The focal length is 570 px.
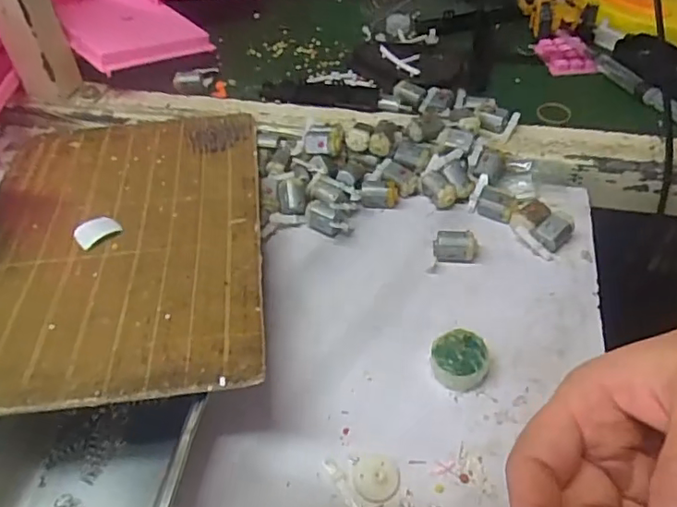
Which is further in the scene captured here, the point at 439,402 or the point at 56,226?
the point at 56,226

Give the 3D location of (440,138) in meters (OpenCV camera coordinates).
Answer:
(0.082, -0.094, 0.464)

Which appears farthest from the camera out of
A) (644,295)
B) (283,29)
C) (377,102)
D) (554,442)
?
(644,295)

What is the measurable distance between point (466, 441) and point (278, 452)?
0.104 metres

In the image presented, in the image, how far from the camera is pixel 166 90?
542 mm

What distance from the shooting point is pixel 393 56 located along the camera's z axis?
0.555 meters

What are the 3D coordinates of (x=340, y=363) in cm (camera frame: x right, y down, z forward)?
(0.1, 6.8, 35.2)

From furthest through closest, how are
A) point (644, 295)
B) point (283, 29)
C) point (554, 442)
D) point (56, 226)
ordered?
point (644, 295)
point (283, 29)
point (56, 226)
point (554, 442)

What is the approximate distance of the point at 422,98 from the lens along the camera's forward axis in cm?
52.3

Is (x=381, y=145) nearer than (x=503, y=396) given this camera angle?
No

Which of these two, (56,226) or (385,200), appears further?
(385,200)

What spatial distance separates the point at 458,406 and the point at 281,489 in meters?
0.109

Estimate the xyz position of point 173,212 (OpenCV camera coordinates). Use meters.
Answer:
(-0.117, -0.029, 0.405)

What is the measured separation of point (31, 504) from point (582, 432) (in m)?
0.269

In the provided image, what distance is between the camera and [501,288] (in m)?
0.385

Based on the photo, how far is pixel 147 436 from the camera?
12.42 inches

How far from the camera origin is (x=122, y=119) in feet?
1.695

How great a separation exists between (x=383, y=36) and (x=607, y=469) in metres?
0.519

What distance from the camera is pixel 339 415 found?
327 millimetres

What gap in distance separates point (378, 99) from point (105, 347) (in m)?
0.324

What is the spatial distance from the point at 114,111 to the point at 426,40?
32.5 cm

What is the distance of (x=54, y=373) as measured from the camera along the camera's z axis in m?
0.290

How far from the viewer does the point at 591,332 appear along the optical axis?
0.357 metres
